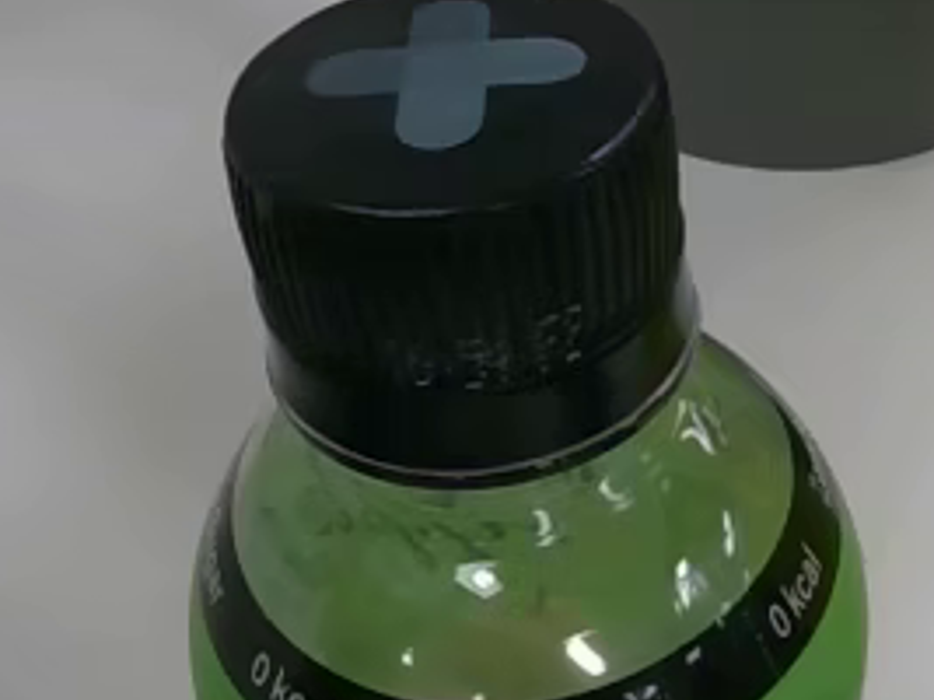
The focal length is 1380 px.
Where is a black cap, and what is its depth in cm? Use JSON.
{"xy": [449, 222], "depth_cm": 8.1}
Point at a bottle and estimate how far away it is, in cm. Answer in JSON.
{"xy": [536, 663], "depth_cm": 10.1}
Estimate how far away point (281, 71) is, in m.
0.09
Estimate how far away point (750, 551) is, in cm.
10.8
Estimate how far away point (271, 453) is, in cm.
10.9
